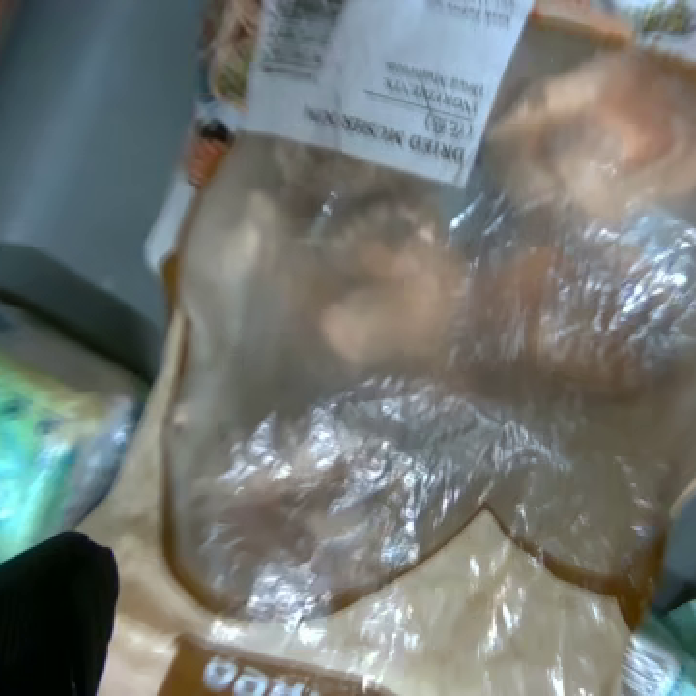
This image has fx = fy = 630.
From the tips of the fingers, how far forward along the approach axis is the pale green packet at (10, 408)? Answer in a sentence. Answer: For the fingertips to be even with the pale green packet at (10, 408), the arm must advance 0.05 metres.
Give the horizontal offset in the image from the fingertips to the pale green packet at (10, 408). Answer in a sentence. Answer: The lateral move that lines the hand up with the pale green packet at (10, 408) is 0.09 metres left.
